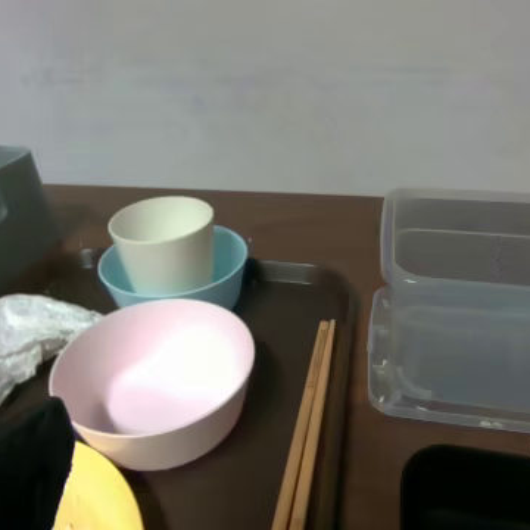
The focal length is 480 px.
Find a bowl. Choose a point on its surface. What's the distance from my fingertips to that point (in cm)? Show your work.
Where the fingertips would meet: at (296, 438), depth ≈ 9.5 cm
Bowl: at (149, 374), depth ≈ 33.1 cm
Forward = object depth - fingertip depth = 33.1 - 9.5 = 23.6 cm
Right of the fingertips ≈ -10.2 cm
Down from the fingertips ≈ 4.3 cm
Straight-line distance = √(forward² + right² + down²) = √(23.6² + (-10.2)² + 4.3²) = 26.1 cm
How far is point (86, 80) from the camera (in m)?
0.59
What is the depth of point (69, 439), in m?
0.10
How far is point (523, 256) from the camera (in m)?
0.37
